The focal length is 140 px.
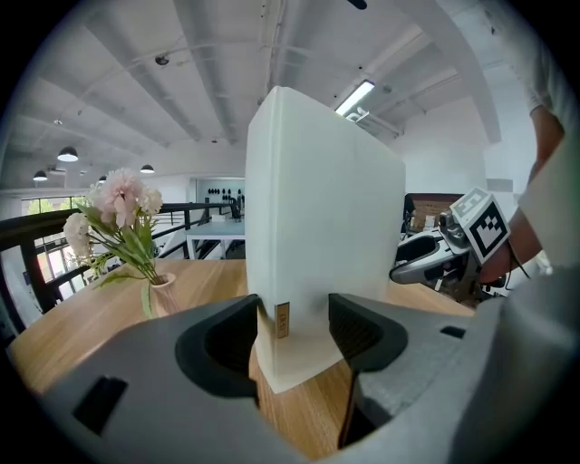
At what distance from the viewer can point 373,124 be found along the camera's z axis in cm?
220.0

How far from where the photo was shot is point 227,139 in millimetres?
4316

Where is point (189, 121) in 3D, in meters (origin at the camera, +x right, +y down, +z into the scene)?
(-3.362, -3.523, 3.170)

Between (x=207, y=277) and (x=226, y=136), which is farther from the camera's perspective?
(x=226, y=136)

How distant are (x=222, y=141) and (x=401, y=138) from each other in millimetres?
6353

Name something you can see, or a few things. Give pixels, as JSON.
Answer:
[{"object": "pale box", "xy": [317, 208]}]

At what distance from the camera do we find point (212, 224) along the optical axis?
1.572m

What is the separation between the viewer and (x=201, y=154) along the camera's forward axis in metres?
4.801

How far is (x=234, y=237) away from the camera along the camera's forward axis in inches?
46.71

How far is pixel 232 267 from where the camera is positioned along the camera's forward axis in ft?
1.696

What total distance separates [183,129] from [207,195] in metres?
3.367

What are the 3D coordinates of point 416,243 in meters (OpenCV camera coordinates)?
(0.218, 0.026, 0.190)

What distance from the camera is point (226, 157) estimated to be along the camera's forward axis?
5202 millimetres

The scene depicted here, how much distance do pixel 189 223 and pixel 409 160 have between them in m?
4.088

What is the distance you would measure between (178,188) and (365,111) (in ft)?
23.118

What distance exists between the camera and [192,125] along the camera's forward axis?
3.420 meters

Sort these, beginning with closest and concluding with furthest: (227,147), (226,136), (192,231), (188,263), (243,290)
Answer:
(243,290) → (188,263) → (192,231) → (226,136) → (227,147)

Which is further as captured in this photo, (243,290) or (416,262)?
(243,290)
